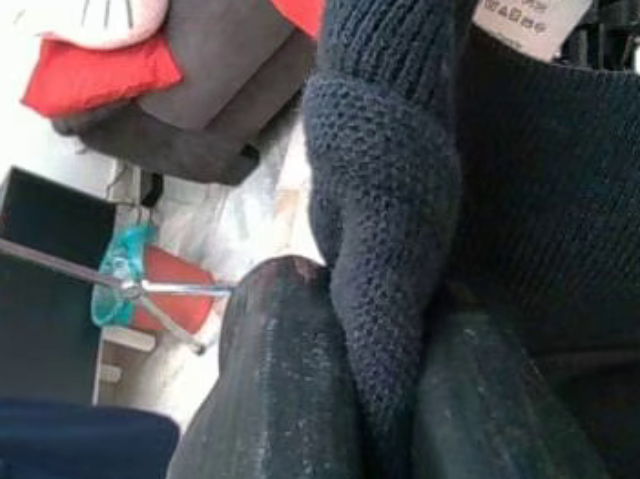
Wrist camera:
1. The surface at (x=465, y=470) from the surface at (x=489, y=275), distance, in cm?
The straight-line distance between the surface at (x=465, y=470) and the surface at (x=489, y=275) is 4.4 cm.
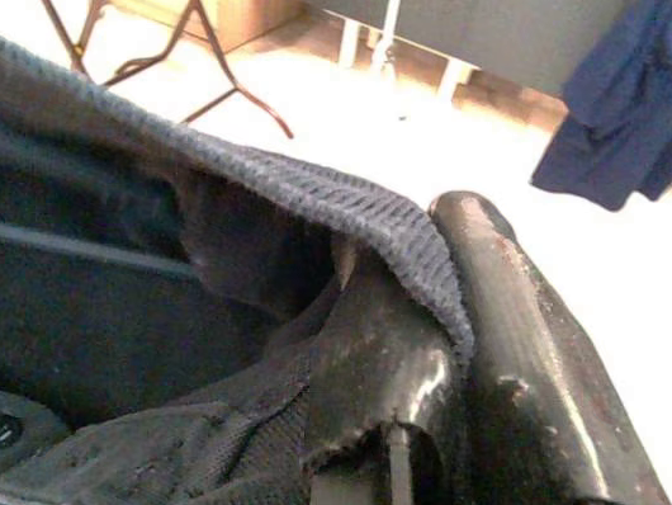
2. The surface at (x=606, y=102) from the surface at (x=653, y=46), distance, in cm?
The straight-line distance between the surface at (x=606, y=102) and the surface at (x=653, y=46) is 11.9 cm.
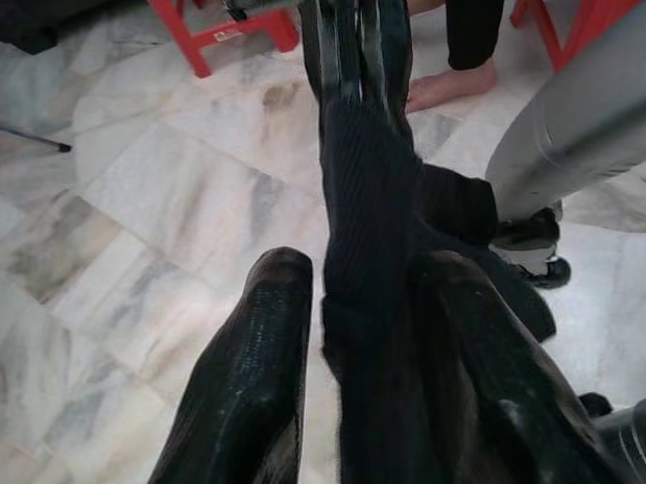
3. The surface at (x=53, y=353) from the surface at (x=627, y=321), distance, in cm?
The straight-line distance between the surface at (x=53, y=353) and the surface at (x=627, y=321) is 129.1 cm.
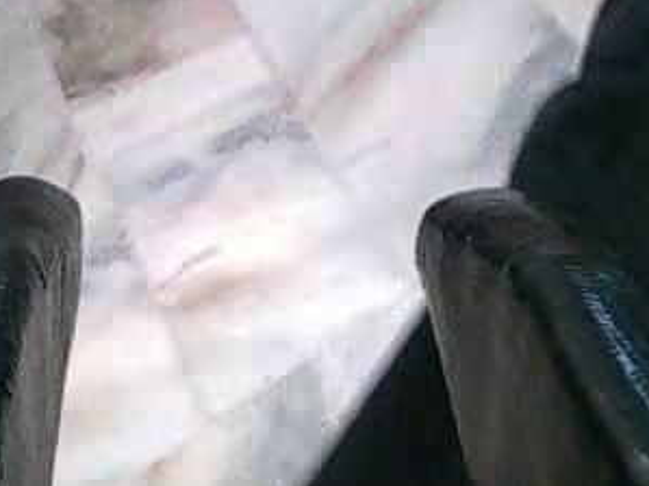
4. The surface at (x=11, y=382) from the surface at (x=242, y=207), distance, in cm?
The straight-line distance between the surface at (x=11, y=382) and the surface at (x=242, y=207) is 102.2 cm.
